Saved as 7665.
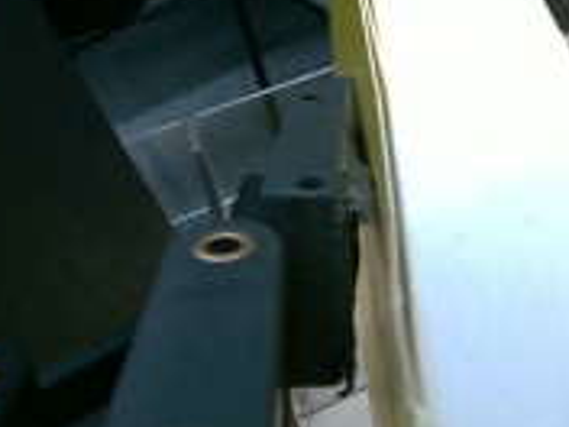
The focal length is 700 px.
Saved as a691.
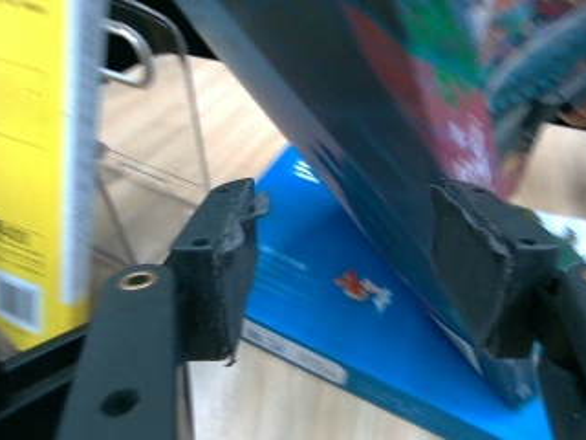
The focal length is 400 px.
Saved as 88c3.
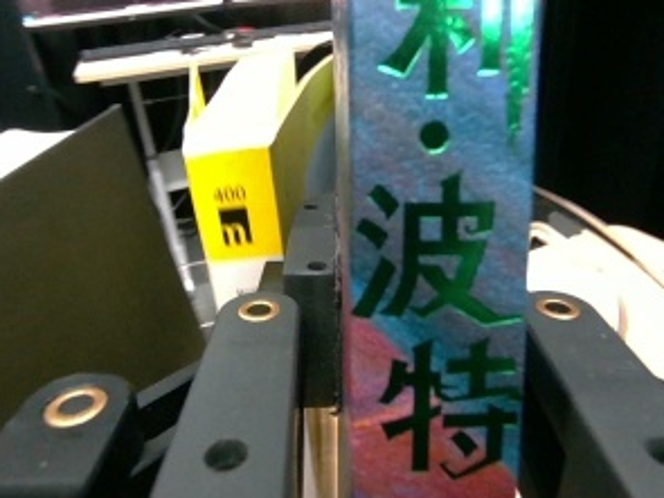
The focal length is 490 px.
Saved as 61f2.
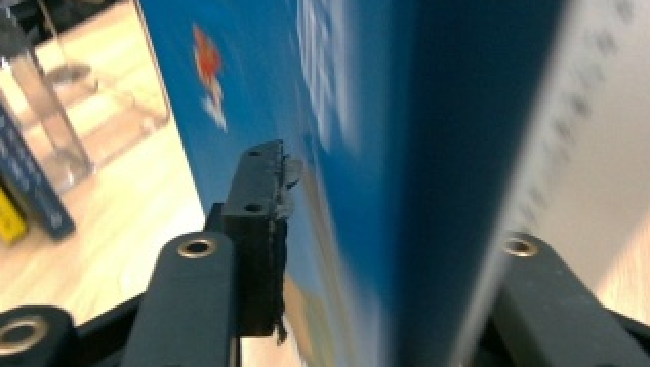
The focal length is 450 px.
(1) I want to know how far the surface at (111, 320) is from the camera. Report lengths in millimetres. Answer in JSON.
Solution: {"value_mm": 70}
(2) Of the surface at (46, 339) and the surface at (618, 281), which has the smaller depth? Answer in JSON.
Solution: {"value": "surface at (46, 339)"}
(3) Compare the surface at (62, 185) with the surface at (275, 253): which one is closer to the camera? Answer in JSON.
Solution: {"value": "surface at (275, 253)"}
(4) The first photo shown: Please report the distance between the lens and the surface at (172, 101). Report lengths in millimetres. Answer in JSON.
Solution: {"value_mm": 1734}
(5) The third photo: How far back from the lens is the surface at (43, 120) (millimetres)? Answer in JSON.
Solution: {"value_mm": 1323}
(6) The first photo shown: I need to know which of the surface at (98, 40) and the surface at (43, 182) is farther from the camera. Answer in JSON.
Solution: {"value": "surface at (98, 40)"}
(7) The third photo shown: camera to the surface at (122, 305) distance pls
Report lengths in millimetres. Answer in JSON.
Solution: {"value_mm": 163}
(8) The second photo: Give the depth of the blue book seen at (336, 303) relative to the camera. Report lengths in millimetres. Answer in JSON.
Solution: {"value_mm": 224}
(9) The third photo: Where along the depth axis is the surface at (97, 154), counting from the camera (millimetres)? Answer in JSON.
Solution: {"value_mm": 168}
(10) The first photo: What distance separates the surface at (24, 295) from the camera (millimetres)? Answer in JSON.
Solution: {"value_mm": 138}
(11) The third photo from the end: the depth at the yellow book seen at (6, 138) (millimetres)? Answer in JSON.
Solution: {"value_mm": 193}
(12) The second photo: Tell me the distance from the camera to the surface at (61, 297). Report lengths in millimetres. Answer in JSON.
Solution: {"value_mm": 206}
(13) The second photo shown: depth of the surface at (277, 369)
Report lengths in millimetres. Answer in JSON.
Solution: {"value_mm": 227}
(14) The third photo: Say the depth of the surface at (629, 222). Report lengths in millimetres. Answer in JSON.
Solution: {"value_mm": 1186}
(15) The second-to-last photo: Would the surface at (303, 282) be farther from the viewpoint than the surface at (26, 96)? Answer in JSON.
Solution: {"value": false}
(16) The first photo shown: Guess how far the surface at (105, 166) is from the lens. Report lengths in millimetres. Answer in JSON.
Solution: {"value_mm": 196}
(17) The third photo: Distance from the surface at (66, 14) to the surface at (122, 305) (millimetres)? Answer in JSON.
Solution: {"value_mm": 1600}
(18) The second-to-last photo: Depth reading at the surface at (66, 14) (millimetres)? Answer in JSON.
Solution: {"value_mm": 1424}
